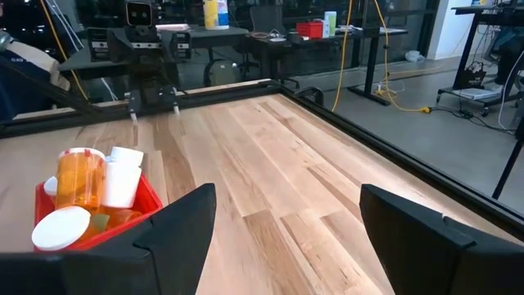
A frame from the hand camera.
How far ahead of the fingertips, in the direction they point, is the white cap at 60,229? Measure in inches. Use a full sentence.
The approach-axis offset between the TCP and the white cap at 60,229 is 4.2 in.

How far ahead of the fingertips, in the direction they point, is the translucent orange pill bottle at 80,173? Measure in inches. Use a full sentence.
The approach-axis offset between the TCP and the translucent orange pill bottle at 80,173 is 6.2 in.

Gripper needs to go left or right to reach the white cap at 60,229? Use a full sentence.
To bring the tool in line with the white cap at 60,229, nudge it left.

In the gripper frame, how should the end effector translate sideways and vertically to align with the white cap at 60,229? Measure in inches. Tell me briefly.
Shift 7.9 in to the left and 4.0 in down.

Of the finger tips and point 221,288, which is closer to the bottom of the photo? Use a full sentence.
Point 221,288 is nearer the bottom of the photo than the finger tips.

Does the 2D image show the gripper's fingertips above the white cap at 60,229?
Yes.

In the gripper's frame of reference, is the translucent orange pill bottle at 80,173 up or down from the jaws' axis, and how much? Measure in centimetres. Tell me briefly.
Go 6.8 cm down.

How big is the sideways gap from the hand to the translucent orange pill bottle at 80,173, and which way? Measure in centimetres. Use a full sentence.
With respect to the gripper tips, the lateral displacement of the translucent orange pill bottle at 80,173 is 20.8 cm to the left.

